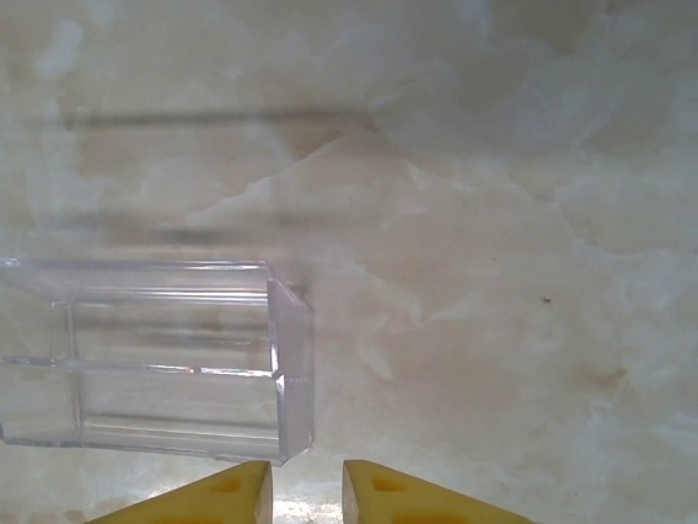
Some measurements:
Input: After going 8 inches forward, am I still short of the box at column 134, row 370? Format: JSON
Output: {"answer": false}
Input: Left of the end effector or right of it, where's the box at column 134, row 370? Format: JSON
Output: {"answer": "left"}
